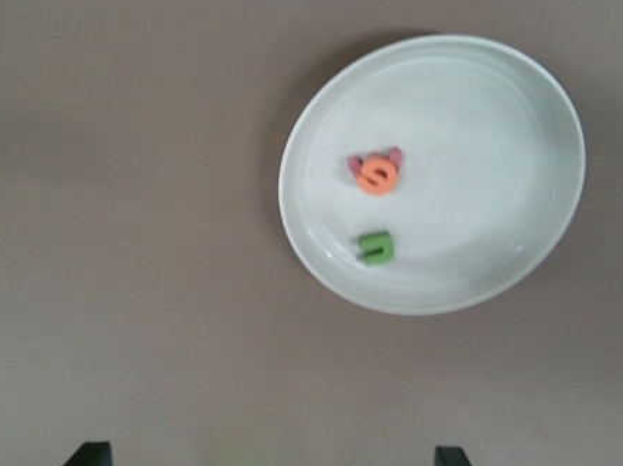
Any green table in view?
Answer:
Nope.
